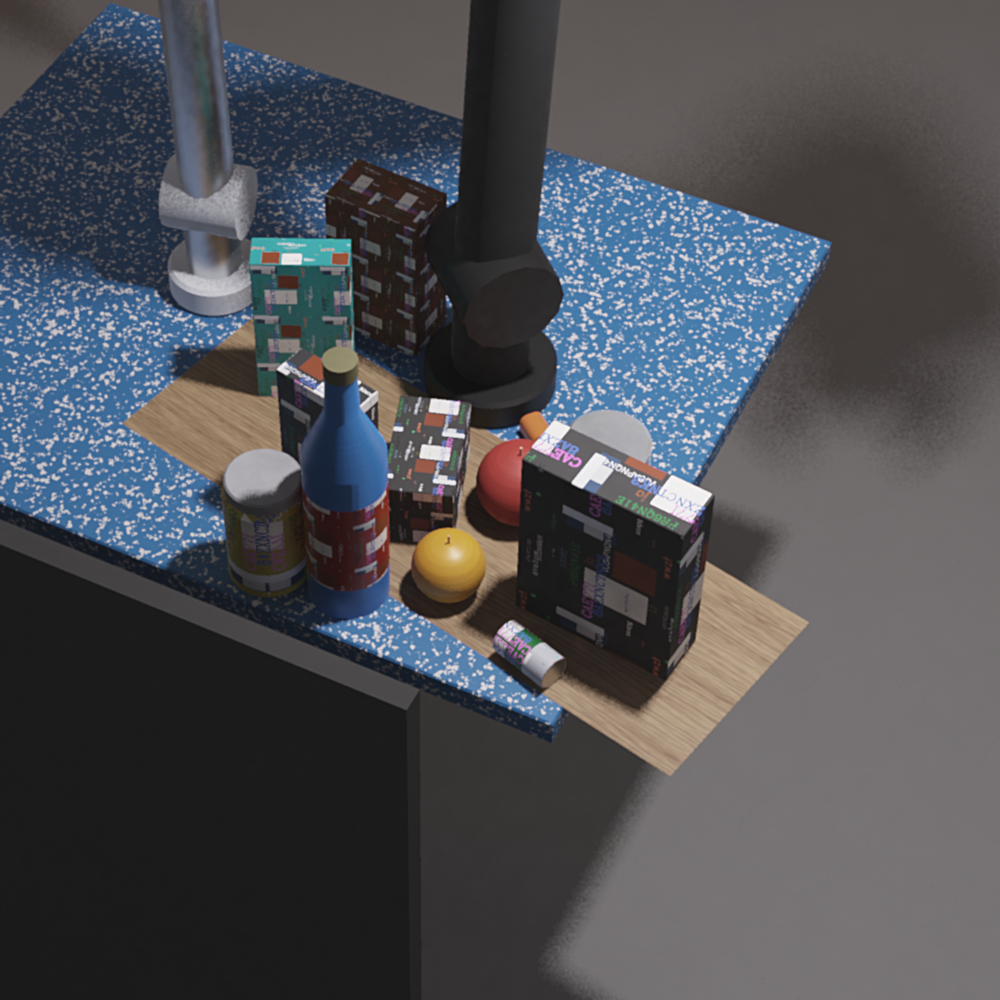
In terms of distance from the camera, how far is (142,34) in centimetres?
278.6

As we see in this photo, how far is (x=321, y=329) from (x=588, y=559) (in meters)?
0.388

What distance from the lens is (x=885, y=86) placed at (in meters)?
3.945

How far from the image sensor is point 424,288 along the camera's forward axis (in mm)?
2408

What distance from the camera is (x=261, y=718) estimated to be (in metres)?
1.784

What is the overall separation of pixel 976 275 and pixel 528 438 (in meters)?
1.485

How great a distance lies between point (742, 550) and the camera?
3298 mm

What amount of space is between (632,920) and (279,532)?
944 millimetres

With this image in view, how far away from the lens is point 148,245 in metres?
2.558

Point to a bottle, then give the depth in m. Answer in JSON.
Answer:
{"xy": [345, 498], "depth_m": 2.111}

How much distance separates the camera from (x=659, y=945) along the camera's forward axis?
2895mm

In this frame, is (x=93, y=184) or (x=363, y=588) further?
(x=93, y=184)

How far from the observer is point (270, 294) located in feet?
7.584

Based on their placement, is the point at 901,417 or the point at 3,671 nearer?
the point at 3,671

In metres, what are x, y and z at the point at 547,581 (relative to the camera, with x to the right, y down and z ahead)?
(0.043, 0.073, 2.198)

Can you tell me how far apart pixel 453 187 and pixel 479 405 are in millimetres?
354

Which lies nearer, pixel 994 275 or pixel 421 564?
pixel 421 564

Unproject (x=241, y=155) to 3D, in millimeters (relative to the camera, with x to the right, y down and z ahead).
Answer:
(-281, -374, 2654)
